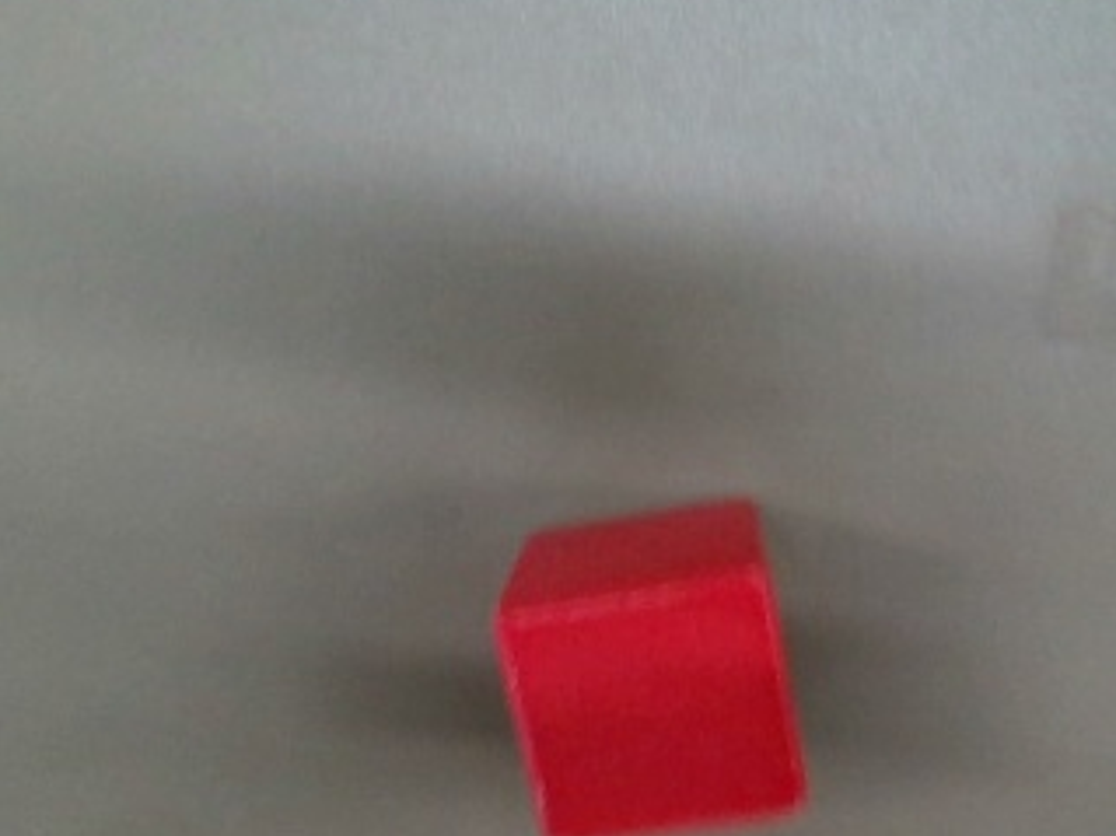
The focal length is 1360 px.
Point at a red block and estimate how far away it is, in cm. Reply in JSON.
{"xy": [641, 645], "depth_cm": 22.7}
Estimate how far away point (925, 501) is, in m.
0.279
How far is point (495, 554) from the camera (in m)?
0.282
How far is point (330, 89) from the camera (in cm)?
26.0
